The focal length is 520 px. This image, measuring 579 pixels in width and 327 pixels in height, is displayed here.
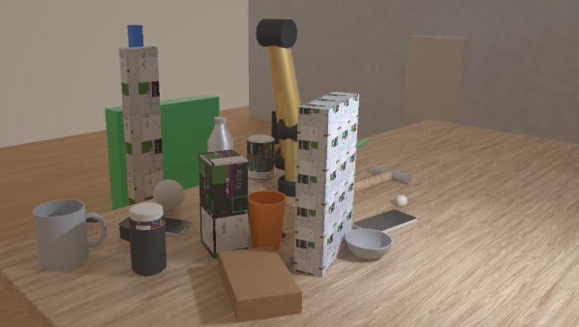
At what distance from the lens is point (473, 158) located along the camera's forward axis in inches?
64.86

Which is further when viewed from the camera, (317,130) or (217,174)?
(217,174)

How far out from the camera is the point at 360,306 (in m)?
0.824

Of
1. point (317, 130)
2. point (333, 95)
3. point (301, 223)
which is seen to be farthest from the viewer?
point (333, 95)

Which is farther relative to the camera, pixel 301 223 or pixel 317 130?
pixel 301 223

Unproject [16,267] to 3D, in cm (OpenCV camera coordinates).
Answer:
(-48.7, 18.6, 90.3)

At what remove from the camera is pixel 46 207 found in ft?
3.070

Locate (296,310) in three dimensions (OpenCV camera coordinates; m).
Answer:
(0.011, 0.223, 0.794)

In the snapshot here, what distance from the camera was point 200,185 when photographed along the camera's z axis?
0.977m

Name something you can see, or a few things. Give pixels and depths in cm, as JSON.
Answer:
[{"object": "jar", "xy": [147, 239], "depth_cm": 86.4}, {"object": "ball", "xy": [168, 194], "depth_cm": 113.6}, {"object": "mug", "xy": [64, 233], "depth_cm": 88.5}, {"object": "bowl", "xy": [368, 241], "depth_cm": 102.1}]

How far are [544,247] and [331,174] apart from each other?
0.483 metres

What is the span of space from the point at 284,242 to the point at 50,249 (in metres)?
0.433

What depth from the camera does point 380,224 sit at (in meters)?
1.109

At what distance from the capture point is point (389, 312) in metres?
0.809

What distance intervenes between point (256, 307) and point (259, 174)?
2.112ft

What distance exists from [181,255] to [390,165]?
31.02 inches

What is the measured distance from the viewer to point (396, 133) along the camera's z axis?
1.940m

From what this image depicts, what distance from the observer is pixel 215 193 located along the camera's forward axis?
92.0cm
